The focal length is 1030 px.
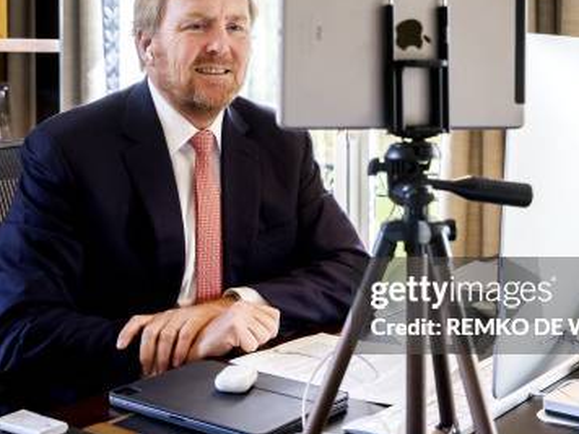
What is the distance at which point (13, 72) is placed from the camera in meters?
3.45

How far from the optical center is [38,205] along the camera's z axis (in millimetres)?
1789

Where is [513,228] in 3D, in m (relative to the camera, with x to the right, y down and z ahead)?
(0.23, 0.01, 1.08)

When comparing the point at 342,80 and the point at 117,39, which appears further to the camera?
the point at 117,39

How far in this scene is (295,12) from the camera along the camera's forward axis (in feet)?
2.94

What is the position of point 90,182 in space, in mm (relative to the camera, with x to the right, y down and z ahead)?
(-351, -60, 1805)

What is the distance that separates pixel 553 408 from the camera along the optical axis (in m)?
1.34

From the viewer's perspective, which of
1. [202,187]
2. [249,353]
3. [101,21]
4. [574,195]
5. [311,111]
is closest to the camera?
[311,111]

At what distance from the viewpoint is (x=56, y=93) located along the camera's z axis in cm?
336

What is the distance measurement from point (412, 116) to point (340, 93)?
0.07 m

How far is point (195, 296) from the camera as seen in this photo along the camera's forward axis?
190 cm

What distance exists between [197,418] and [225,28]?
921 millimetres

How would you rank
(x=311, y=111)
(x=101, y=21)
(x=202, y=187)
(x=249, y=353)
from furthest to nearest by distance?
(x=101, y=21)
(x=202, y=187)
(x=249, y=353)
(x=311, y=111)

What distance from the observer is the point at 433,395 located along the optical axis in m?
1.38

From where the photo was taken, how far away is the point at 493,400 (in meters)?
1.34

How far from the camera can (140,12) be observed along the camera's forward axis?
1985mm

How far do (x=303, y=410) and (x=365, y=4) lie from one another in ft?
1.79

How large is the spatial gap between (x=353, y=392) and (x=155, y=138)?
69 cm

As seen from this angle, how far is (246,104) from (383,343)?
0.64m

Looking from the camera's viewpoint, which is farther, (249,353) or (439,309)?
(249,353)

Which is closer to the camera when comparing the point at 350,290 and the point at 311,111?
the point at 311,111

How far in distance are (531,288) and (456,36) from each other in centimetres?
32

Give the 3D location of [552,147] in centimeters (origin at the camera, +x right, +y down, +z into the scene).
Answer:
(29, -8, 113)
